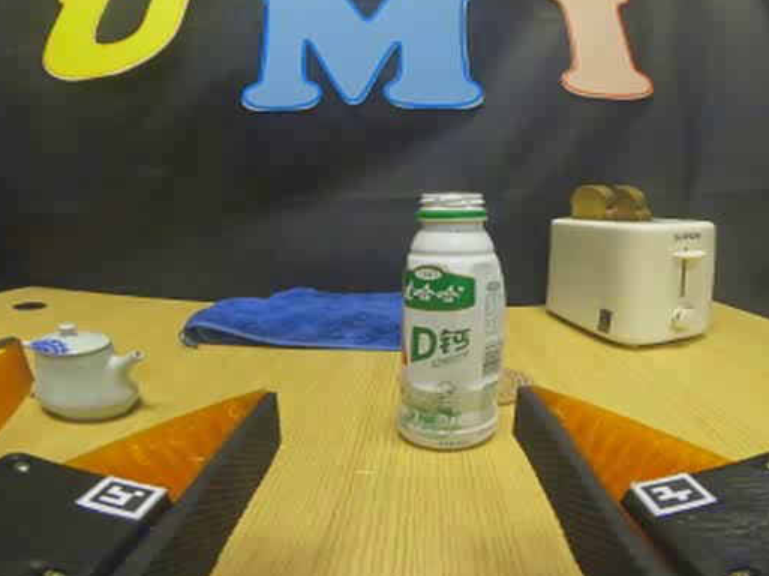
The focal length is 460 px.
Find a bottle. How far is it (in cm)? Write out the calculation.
Location: (451, 324)
Edges: (401, 320), (506, 323)
Span in the image = sqrt((506 - 401)**2 + (323 - 320)**2) = 105 px
True span ~ 6.3 cm
Depth = focal length * true span / span in the image = 460 * 6.3 / 105 = 27.6 cm
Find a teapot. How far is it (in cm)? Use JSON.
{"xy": [84, 374], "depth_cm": 25.3}
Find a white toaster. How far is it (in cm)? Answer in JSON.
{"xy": [631, 276], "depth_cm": 41.8}
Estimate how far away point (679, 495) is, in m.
0.061
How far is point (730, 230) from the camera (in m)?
0.616
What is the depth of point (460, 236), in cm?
25.4
